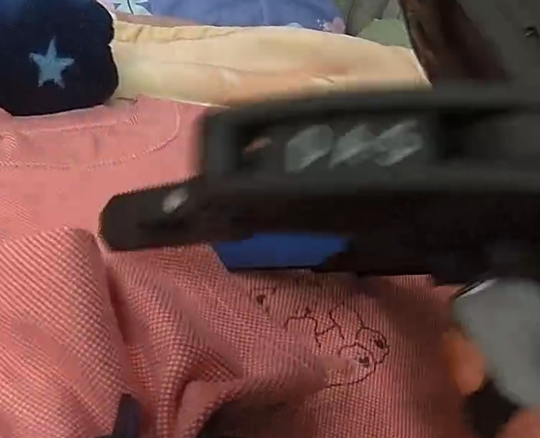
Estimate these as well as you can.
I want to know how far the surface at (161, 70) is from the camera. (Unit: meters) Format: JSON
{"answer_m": 0.392}
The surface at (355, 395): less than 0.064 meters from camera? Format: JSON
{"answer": false}
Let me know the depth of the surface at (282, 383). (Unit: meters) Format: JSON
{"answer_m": 0.117}
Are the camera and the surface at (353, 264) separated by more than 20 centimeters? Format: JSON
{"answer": false}
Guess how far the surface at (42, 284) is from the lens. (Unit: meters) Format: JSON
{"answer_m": 0.106}
